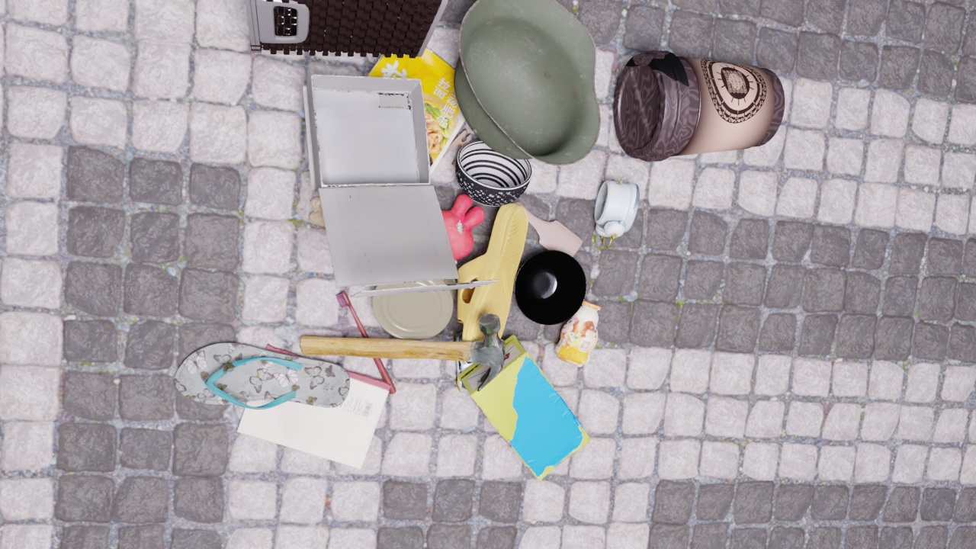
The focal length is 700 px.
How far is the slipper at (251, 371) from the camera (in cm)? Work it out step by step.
Opposite edges: (178, 367), (349, 389)
True size parallel to the image plane ≈ 26.9 cm
Size in the image = √((349 - 178)² + (389 - 367)²) = 172 px
Distance = focal length × true size / size in the image = 700 × 26.9 / 172 = 109.5 cm
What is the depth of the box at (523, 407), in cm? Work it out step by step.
Opposite edges: (470, 364), (551, 471)
True size parallel to the image plane ≈ 22.4 cm
Size in the image = √((551 - 470)² + (471 - 364)²) = 134 px
Distance = focal length × true size / size in the image = 700 × 22.4 / 134 = 117.0 cm
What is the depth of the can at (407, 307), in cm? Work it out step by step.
Opposite edges: (372, 309), (454, 309)
True size parallel to the image plane ≈ 12.9 cm
Size in the image = 454 - 372 = 82 px
Distance = focal length × true size / size in the image = 700 × 12.9 / 82 = 110.1 cm
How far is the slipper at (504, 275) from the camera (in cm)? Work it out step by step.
Opposite edges: (503, 205), (472, 341)
True size parallel to the image plane ≈ 22.4 cm
Size in the image = √((503 - 472)² + (341 - 205)²) = 139 px
Distance = focal length × true size / size in the image = 700 × 22.4 / 139 = 112.8 cm
